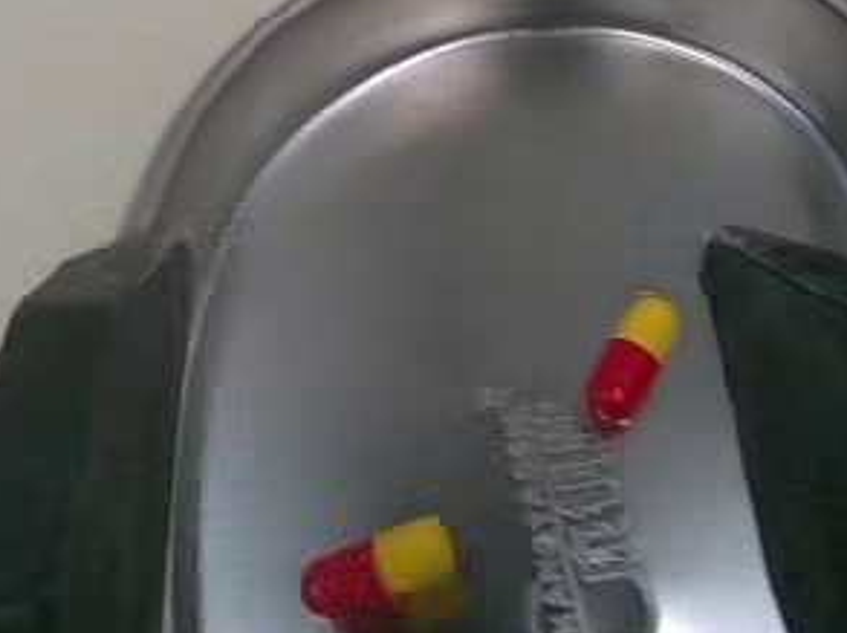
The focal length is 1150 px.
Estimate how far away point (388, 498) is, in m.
0.15
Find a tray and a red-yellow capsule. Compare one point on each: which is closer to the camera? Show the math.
Tray: at (492, 134), depth ≈ 18.1 cm
Red-yellow capsule: at (368, 588), depth ≈ 13.8 cm
Compare the depths: 13.8 < 18.1
Closer: red-yellow capsule
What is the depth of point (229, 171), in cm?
17.1
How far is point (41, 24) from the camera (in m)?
0.21
